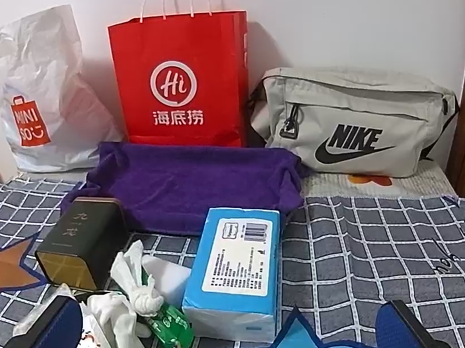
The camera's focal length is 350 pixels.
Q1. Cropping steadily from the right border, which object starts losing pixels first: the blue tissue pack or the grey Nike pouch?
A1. the grey Nike pouch

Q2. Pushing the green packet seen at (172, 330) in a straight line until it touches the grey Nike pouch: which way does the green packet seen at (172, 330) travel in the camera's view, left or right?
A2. right

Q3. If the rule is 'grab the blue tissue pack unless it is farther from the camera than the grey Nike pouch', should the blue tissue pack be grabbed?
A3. yes

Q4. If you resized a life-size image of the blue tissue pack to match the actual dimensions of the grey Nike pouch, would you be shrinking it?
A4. no

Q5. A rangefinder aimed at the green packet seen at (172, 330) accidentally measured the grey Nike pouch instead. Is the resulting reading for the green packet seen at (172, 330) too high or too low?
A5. too high

